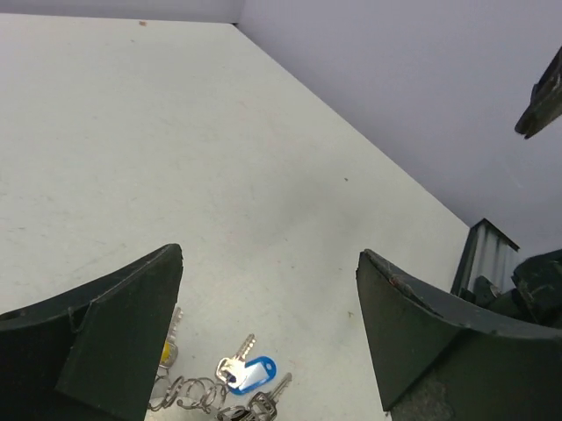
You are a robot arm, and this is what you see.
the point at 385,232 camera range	53.9 cm.
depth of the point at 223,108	55.6 cm.
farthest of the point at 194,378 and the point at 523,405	The point at 194,378.
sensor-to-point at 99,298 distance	8.4 cm.
